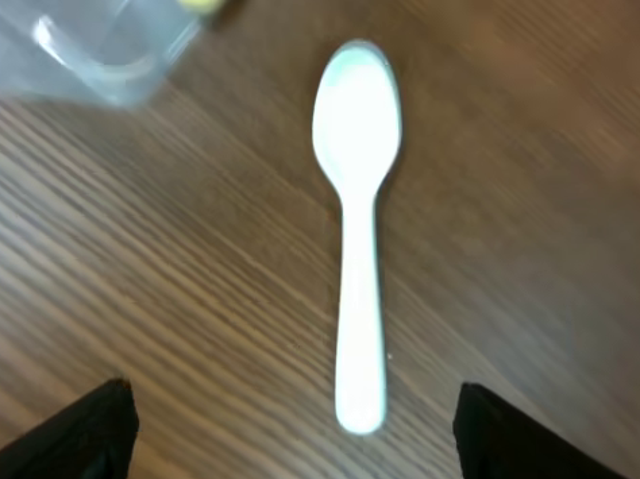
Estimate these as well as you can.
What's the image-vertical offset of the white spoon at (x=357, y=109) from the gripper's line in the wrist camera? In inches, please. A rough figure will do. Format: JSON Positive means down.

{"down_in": -2}

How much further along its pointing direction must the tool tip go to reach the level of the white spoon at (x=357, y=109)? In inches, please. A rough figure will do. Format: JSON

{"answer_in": 4}

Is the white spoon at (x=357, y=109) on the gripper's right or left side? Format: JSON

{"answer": "right"}

